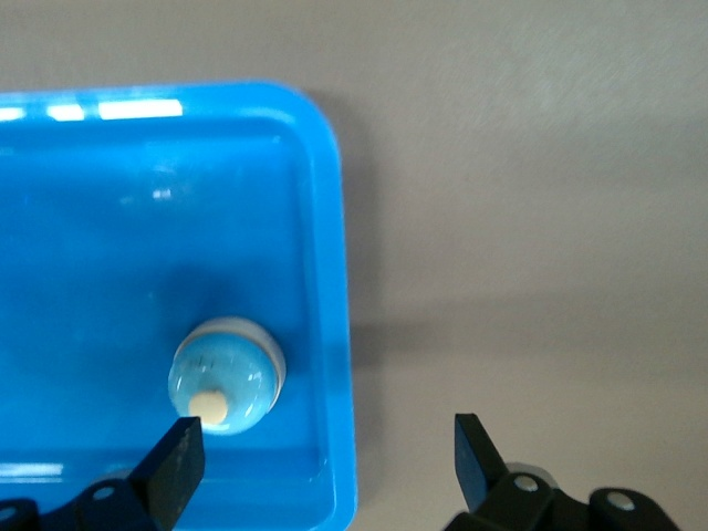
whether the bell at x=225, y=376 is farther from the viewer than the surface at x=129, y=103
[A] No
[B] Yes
B
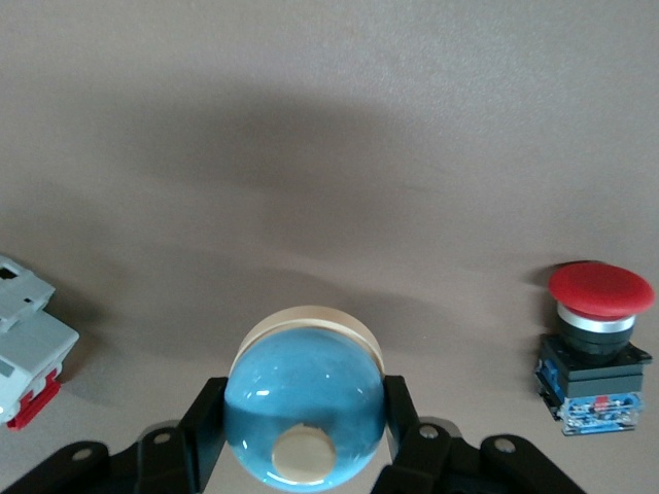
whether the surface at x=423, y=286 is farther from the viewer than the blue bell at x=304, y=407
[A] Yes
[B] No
A
